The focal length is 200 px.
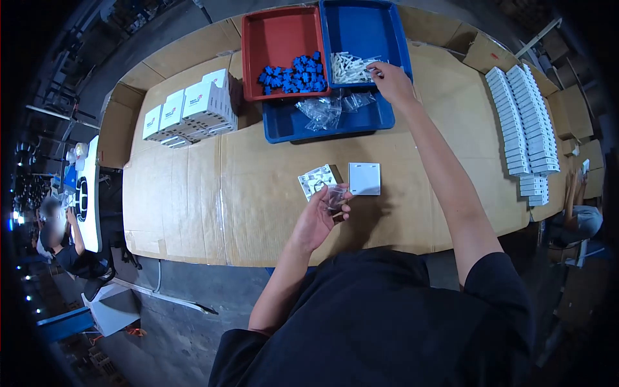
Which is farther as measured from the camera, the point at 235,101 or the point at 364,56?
the point at 235,101

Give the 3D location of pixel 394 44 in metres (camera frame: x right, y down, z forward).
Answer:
(0.236, -0.458, 0.423)

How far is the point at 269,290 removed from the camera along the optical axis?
1.330 ft

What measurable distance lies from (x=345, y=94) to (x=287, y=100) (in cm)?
17.3

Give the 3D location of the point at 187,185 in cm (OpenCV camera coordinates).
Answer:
(-41.5, -4.3, 55.4)

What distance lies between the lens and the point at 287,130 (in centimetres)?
53.4

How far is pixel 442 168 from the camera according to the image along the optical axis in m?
0.342

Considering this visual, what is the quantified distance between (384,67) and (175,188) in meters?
0.716

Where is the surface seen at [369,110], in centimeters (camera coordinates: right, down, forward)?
(16.0, -25.8, 52.3)

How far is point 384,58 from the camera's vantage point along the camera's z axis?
44.5 cm

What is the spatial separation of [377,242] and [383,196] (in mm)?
125

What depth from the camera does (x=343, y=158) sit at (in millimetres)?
531

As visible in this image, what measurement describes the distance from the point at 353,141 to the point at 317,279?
375 millimetres

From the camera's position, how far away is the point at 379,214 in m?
0.513

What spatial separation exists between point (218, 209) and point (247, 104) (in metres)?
0.336

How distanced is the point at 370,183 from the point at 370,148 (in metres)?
0.102

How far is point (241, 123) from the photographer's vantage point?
55.0 cm

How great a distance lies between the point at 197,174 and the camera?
0.555m

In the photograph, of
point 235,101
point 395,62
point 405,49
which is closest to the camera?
point 405,49

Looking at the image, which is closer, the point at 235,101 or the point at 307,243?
the point at 307,243

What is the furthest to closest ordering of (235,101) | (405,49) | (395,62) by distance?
(235,101) > (395,62) > (405,49)

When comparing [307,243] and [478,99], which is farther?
[478,99]

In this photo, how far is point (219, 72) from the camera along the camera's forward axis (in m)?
0.451
